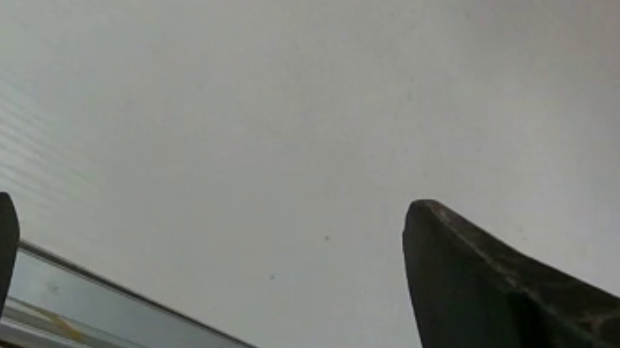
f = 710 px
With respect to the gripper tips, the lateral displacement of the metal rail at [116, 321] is 4.5 centimeters to the left.
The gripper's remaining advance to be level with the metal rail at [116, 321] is 4.9 centimeters.
